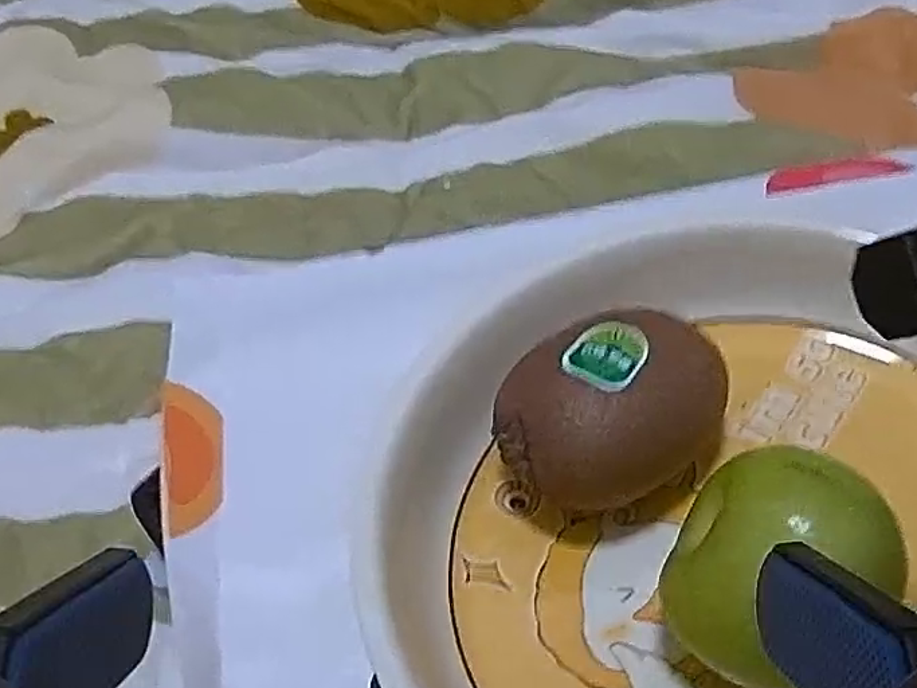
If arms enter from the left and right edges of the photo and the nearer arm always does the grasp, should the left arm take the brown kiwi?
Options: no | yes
no
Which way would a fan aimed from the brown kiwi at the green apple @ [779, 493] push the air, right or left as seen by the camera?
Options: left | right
right
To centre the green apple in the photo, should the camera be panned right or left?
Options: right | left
right
